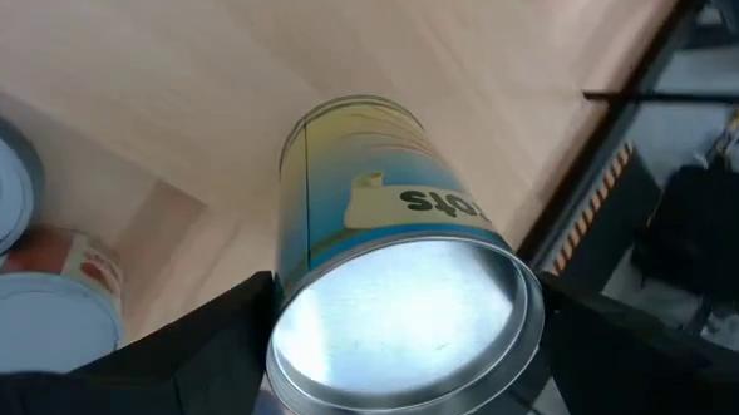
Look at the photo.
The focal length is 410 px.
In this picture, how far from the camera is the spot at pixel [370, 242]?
roughly 8.4 centimeters
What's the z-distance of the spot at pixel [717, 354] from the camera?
roughly 6.3 centimeters
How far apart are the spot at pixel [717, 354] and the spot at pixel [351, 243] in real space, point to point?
roughly 6.4 centimeters
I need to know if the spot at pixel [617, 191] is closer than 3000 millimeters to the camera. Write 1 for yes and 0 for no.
1
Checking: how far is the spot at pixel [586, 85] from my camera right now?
roughly 35.9 centimeters
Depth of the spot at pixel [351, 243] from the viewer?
roughly 8.5 centimeters
